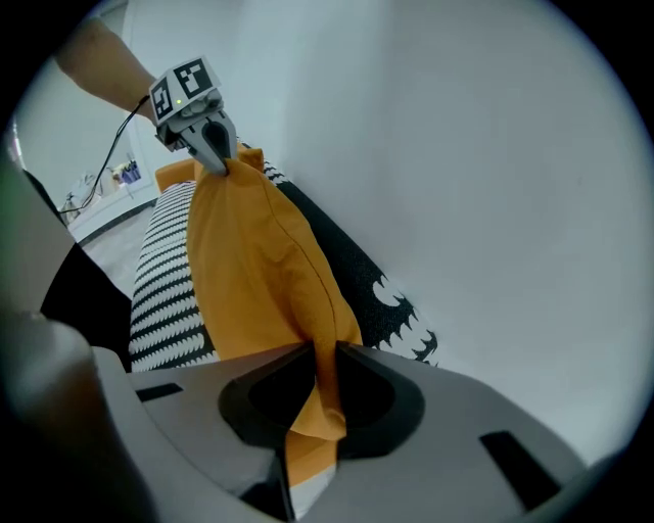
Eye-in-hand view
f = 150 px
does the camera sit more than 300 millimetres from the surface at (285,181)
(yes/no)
yes
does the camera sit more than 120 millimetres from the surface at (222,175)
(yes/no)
yes
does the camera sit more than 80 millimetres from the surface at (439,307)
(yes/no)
yes
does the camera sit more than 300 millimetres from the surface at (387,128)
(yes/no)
no
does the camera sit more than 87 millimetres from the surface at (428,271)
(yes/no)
yes
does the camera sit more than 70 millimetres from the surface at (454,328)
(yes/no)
yes
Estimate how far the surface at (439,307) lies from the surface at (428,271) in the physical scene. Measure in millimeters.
I'd say 57 millimetres.
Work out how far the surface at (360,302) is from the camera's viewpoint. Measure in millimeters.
It's about 216 millimetres away.
